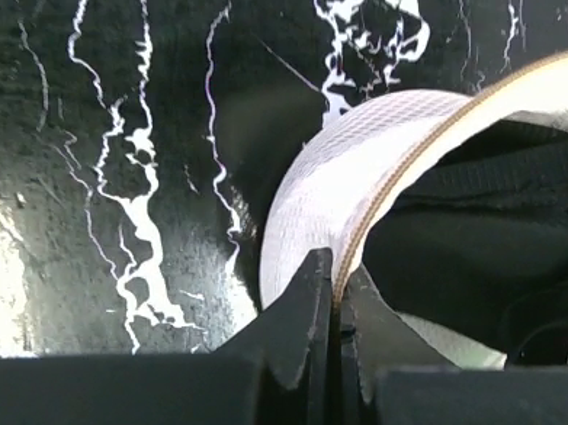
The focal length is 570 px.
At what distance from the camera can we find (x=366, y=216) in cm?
11.6

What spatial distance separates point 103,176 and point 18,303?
63 millimetres

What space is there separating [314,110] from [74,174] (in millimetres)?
106

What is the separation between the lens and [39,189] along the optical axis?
23.9 centimetres

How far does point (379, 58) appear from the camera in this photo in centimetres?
26.5

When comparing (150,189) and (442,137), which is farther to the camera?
(150,189)

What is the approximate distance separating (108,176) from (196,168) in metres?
0.04

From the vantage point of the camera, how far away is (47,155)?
0.24m

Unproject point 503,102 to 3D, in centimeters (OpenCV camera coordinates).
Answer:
(5.1, -2.6, 12.6)

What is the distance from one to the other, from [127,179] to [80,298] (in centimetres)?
5.4

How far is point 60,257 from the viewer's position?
246mm

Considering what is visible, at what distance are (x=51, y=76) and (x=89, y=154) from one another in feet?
0.11

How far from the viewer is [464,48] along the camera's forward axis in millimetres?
275

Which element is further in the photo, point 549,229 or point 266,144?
point 266,144

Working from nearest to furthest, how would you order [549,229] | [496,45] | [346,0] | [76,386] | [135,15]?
[76,386] < [549,229] < [135,15] < [346,0] < [496,45]

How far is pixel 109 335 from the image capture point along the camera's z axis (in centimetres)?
25.7

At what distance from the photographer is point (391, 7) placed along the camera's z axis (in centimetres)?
26.1

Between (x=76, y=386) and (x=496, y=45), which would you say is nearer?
(x=76, y=386)

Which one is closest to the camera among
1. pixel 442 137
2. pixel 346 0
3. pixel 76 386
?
pixel 76 386

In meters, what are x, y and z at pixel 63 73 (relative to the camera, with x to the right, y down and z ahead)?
(-0.087, -0.056, 0.232)

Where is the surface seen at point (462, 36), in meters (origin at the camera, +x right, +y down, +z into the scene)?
(0.090, -0.088, 0.274)

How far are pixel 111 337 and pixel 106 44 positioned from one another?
0.12 meters

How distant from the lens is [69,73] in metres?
0.23
